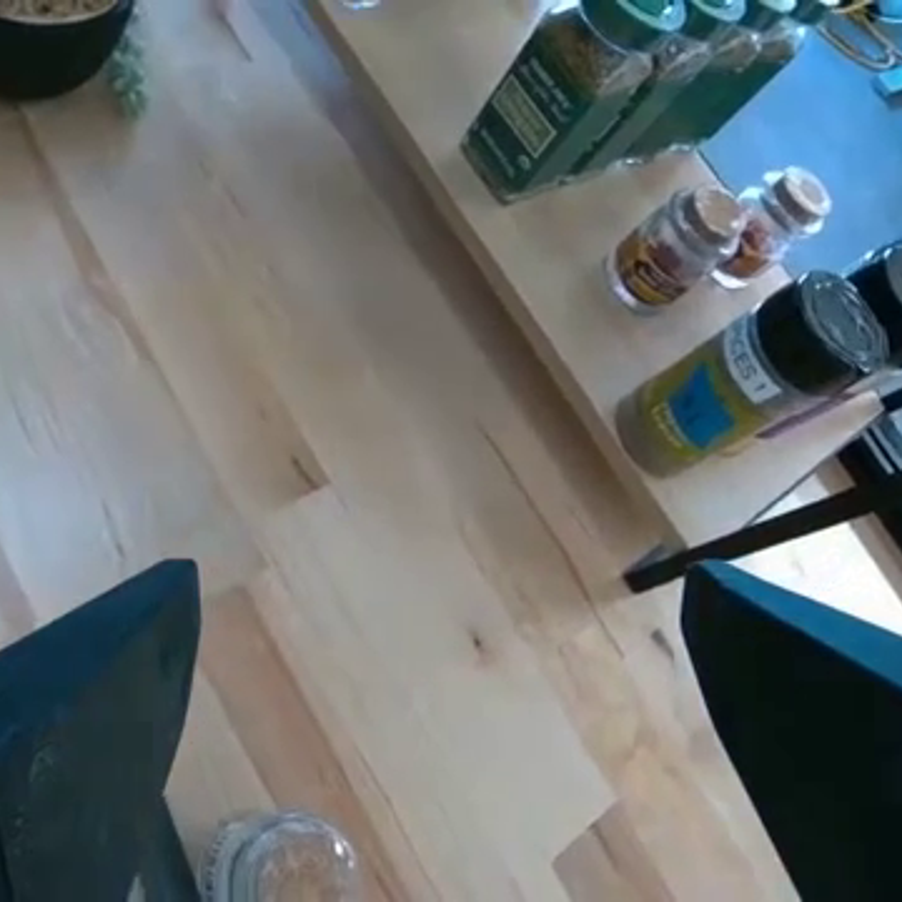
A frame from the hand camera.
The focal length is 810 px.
Prompt: What lateral offset separates the spice jar at (680, 246) from the gripper's fingertips?
Response: 13.4 cm right

Prompt: How far past the fingertips, in the pointing direction, is the spice jar at (680, 246)?
Response: 29.0 cm

